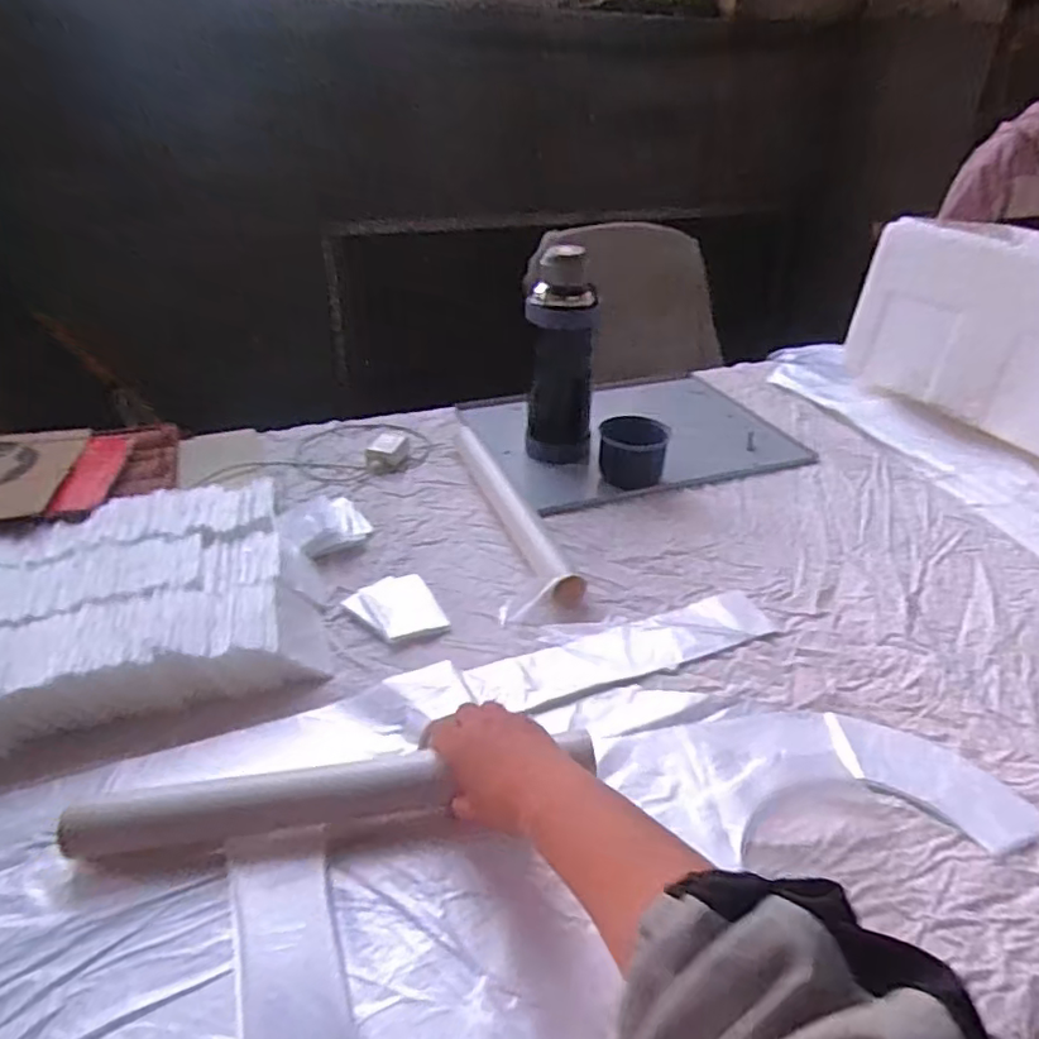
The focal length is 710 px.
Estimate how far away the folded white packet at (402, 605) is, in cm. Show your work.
Edge pixels: (343, 609), (442, 609)
Physical size ≈ 9.8 cm
Size in the image = 442 − 343 = 99 px
Distance = focal length × physical size / size in the image = 710 × 9.8 / 99 = 70.3 cm
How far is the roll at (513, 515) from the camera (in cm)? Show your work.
Edge pixels: (455, 434), (580, 605)
Physical size ≈ 25.3 cm
Size in the image = √((580 − 455)² + (605 − 434)²) = 212 px
Distance = focal length × physical size / size in the image = 710 × 25.3 / 212 = 84.7 cm
